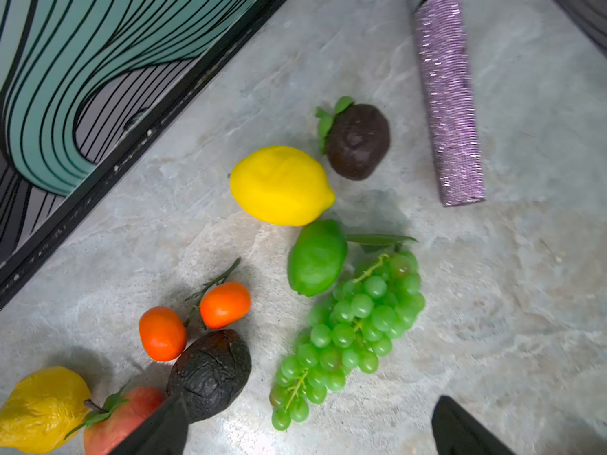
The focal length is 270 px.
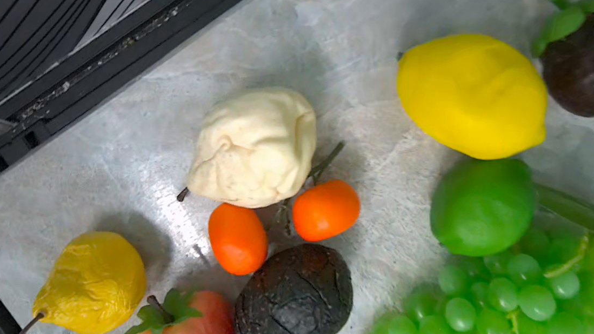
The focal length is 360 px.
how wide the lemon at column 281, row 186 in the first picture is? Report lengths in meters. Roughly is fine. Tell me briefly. 0.07 metres or so.
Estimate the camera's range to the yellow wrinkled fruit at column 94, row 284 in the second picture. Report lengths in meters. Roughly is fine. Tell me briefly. That's 0.21 metres.
